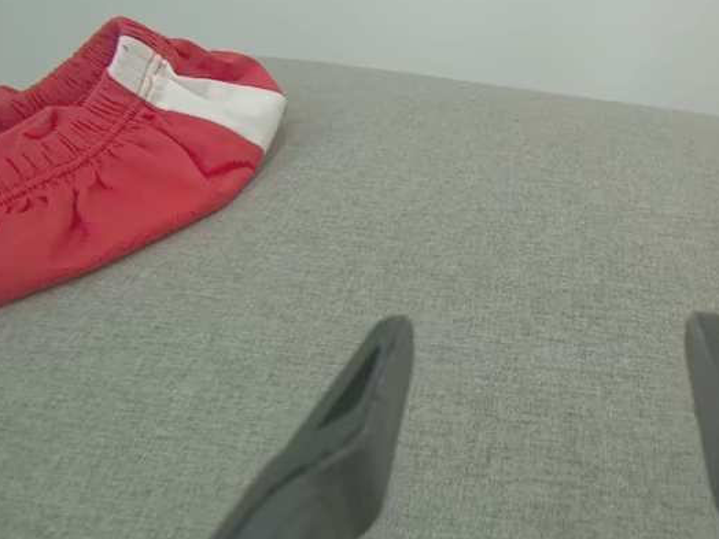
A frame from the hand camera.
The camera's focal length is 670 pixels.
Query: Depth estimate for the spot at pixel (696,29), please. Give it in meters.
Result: Depth: 0.542 m.
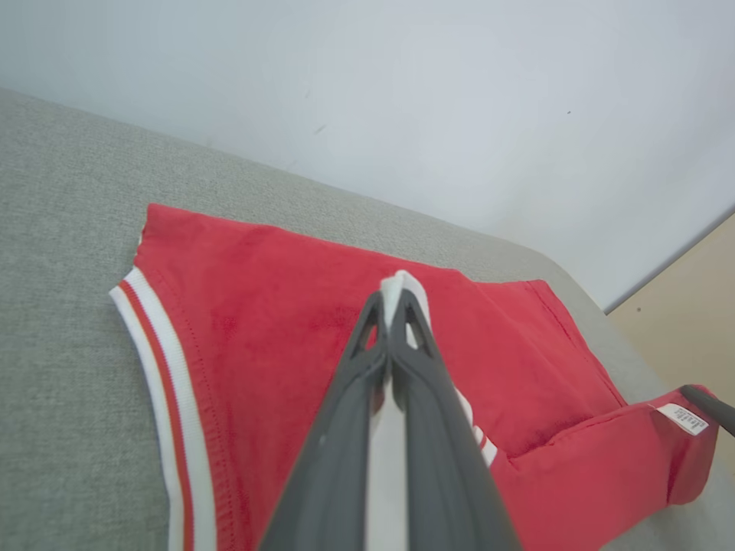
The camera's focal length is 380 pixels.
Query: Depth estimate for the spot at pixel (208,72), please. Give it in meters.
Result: Depth: 0.415 m.
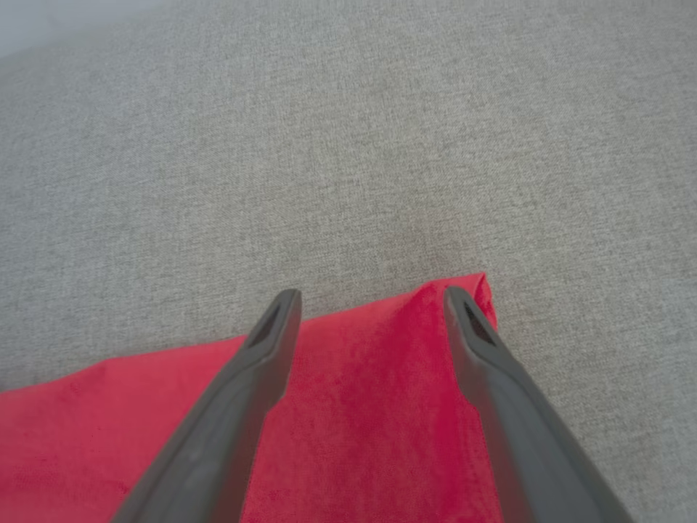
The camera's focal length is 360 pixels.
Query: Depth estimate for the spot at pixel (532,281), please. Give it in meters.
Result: Depth: 0.129 m.
